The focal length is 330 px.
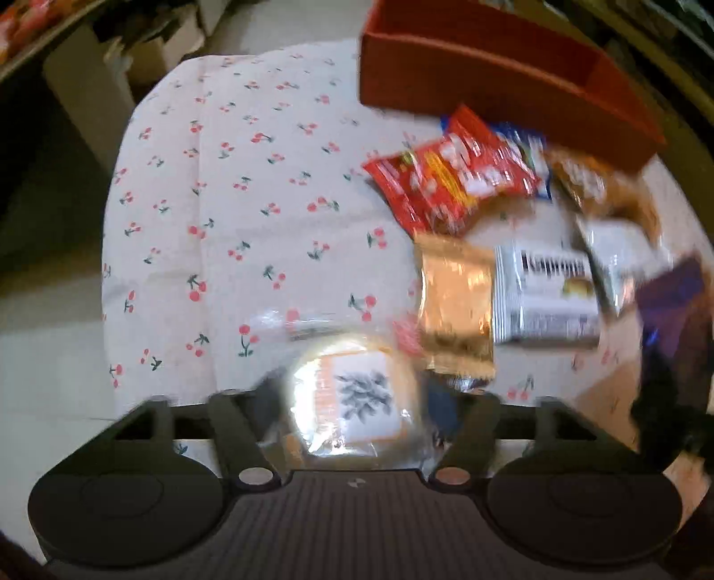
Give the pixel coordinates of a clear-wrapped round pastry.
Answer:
(357,406)

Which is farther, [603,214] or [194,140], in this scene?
[194,140]

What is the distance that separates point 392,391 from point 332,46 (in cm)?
35.3

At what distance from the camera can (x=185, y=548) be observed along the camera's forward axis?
3.7 cm

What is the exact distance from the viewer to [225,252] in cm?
18.8

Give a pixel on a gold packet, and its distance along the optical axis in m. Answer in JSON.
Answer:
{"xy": [455, 304], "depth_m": 0.169}

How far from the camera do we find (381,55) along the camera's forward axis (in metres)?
0.192

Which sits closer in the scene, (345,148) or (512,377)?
(512,377)

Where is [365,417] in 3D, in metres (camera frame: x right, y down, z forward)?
(0.003, 0.041, 0.112)

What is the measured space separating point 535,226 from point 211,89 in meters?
0.300

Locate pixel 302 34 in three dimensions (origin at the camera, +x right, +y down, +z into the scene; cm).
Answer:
(-18.0, -88.7, 83.7)

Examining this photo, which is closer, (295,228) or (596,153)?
(295,228)

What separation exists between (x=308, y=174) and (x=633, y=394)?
0.275 m

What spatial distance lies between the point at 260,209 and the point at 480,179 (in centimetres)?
14.0

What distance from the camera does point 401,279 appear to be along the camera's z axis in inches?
7.39

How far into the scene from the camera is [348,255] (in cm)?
19.1

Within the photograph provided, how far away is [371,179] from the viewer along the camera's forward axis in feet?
0.699

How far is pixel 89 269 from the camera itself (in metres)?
0.477

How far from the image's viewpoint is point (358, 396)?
0.379 ft

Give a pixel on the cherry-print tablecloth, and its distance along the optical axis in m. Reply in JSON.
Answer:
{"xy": [250, 201], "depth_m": 0.202}
